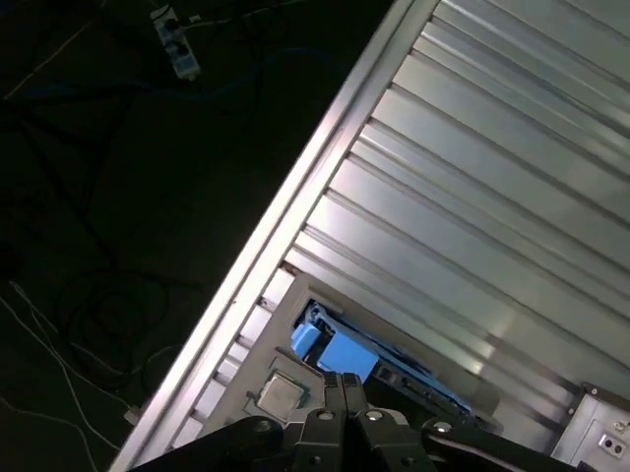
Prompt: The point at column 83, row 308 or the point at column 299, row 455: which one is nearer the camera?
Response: The point at column 299, row 455

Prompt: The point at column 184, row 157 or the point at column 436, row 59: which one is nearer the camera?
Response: The point at column 436, row 59

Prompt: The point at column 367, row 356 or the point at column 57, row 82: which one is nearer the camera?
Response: The point at column 367, row 356

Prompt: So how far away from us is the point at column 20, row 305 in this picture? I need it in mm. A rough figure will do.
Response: 1185 mm

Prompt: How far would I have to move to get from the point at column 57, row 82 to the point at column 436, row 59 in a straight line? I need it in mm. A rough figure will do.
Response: 1263 mm

